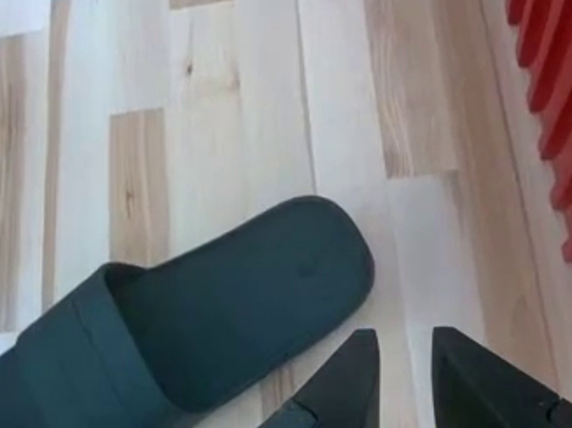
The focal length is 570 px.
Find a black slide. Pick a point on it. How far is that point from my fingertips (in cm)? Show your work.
Where the fingertips would meet: at (407, 347), depth: about 10.9 cm
Black slide: at (168, 334), depth: about 30.0 cm
Ahead = object depth - fingertip depth = 30.0 - 10.9 = 19.1 cm
Right of the fingertips: about -10.7 cm
Down from the fingertips: about 2.6 cm
Total distance = sqrt(ahead^2 + right^2 + down^2) = sqrt(19.1^2 + (-10.7)^2 + 2.6^2) = 22.0 cm
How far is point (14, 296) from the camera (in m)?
0.35
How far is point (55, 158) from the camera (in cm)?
37.3
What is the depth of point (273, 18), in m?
0.39
